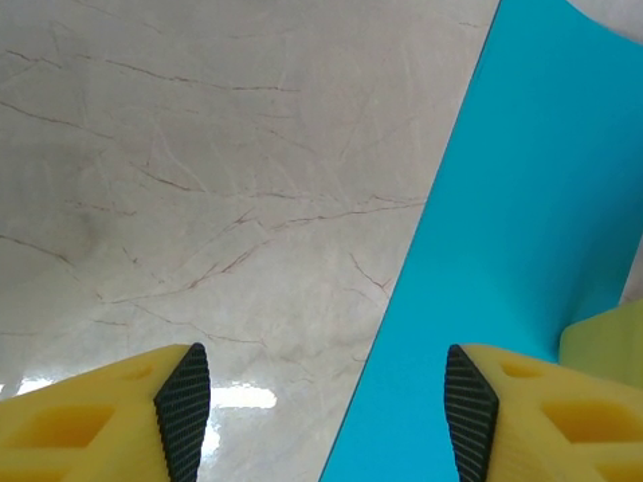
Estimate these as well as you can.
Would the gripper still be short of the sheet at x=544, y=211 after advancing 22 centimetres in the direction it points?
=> No
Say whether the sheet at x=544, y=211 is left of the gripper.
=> No
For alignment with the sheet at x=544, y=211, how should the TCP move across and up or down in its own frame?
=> Right by 7.8 centimetres / down by 2.1 centimetres
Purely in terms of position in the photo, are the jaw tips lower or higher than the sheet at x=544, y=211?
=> Lower
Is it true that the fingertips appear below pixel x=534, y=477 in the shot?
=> No
